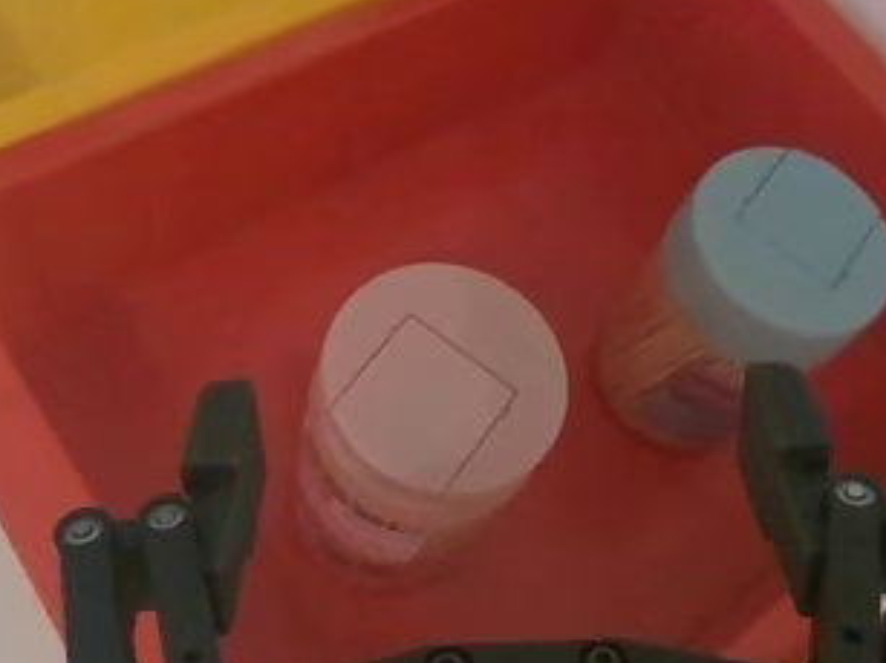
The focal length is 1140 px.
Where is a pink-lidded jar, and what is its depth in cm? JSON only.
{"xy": [428, 384], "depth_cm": 21.9}
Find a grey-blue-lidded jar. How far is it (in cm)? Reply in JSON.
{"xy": [774, 240], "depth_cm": 25.2}
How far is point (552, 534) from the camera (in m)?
0.29
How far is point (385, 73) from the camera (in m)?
0.30
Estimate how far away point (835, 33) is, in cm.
31.4
